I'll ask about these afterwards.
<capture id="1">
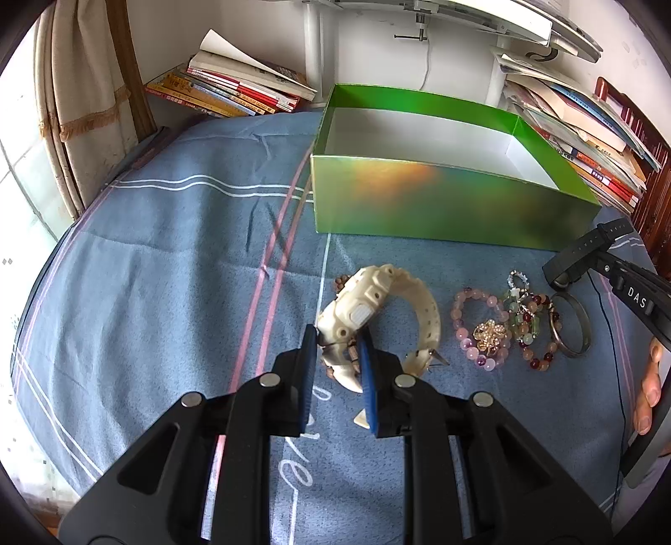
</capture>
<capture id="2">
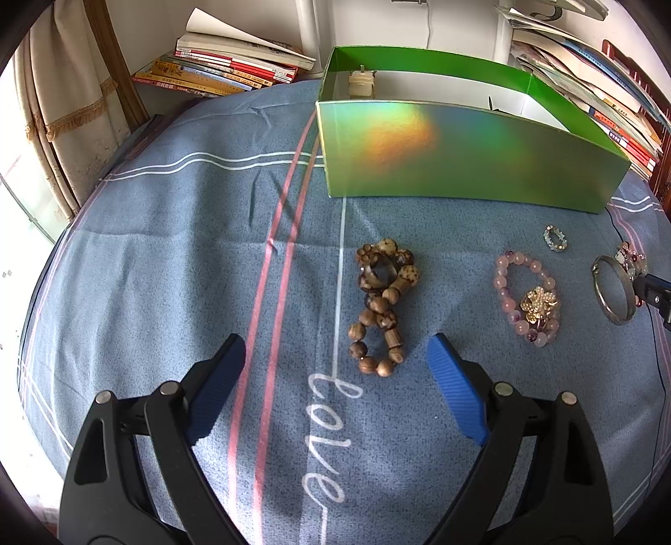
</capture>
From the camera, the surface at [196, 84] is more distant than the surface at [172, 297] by 16.6 cm.
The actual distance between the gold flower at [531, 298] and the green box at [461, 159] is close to 9.3 cm.
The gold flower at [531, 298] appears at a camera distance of 11.3 cm.
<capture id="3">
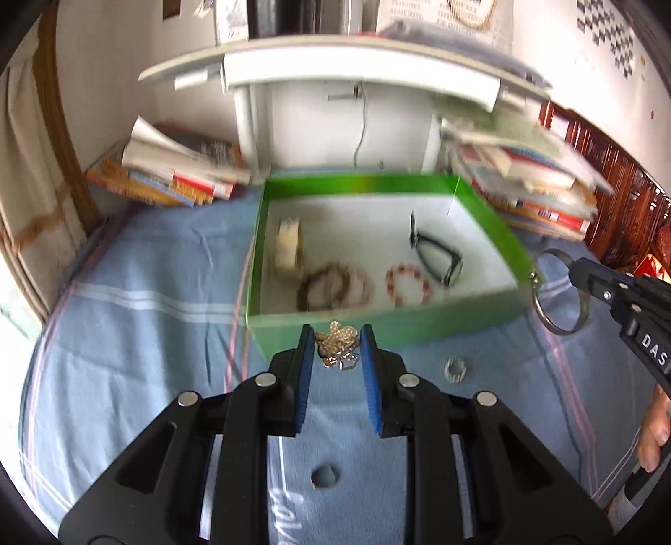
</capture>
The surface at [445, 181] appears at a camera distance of 33.2 cm.
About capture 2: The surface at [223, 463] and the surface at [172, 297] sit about 10.7 cm from each other.
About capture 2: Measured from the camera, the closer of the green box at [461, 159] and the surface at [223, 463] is the surface at [223, 463].
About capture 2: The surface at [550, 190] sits 14.4 cm from the camera.
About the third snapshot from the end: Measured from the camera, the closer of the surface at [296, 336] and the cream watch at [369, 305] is the cream watch at [369, 305].
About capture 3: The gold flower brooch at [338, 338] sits 12.1 cm from the camera.
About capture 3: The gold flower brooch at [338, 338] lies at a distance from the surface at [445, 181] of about 30.6 cm.
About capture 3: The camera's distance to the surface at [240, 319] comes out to 24.6 cm.
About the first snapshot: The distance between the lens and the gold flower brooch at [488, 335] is 14.1 cm.
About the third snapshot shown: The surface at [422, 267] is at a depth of 30.0 cm.
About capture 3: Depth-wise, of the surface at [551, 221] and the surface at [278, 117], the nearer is the surface at [551, 221].
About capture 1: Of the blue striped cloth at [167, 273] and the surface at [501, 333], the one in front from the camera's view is the surface at [501, 333].
